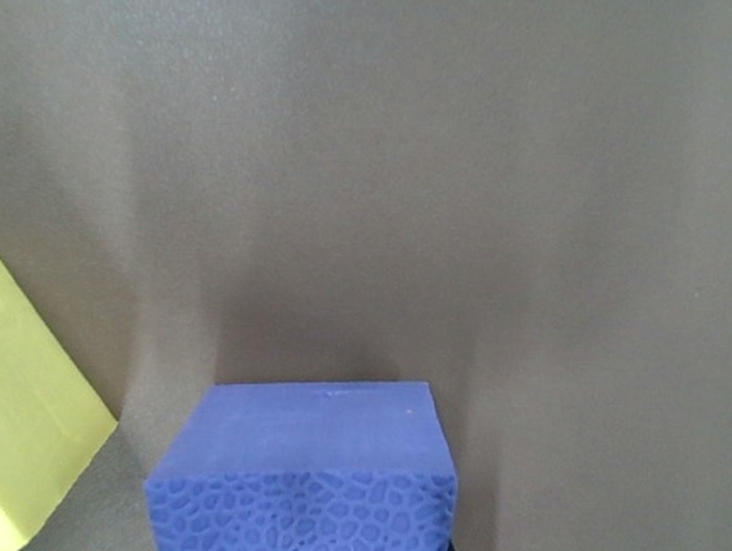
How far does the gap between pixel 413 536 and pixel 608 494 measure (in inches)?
3.91

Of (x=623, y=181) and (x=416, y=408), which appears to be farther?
(x=623, y=181)

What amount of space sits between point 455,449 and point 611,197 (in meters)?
0.082

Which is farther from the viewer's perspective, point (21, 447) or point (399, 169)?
point (399, 169)

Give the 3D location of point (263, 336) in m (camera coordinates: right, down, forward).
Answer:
(-0.028, 0.017, 0.178)

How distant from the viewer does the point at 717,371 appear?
0.613 feet

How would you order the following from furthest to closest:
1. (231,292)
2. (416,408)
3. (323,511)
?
(231,292), (416,408), (323,511)

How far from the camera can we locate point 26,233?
0.169m

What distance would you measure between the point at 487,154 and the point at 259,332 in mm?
77

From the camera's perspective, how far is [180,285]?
0.571ft

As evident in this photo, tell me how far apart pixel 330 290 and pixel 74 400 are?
0.072 metres

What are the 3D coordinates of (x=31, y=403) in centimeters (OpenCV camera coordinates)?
(-7.8, 3.0, 14.7)

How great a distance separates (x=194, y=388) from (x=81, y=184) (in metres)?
0.062

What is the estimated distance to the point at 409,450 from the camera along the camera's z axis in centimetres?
12.8

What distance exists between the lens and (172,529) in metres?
0.117

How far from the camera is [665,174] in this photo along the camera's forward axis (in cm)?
17.6

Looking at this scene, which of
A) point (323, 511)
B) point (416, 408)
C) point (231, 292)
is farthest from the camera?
point (231, 292)

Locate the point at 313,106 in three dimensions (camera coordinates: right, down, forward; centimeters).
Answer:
(-1.3, -4.3, 16.8)

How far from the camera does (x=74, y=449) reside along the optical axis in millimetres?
152

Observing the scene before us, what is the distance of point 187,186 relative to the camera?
0.169 m

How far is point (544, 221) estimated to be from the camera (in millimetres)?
176

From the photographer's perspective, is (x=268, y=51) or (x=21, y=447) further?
(x=268, y=51)

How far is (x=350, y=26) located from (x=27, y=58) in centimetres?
8.1
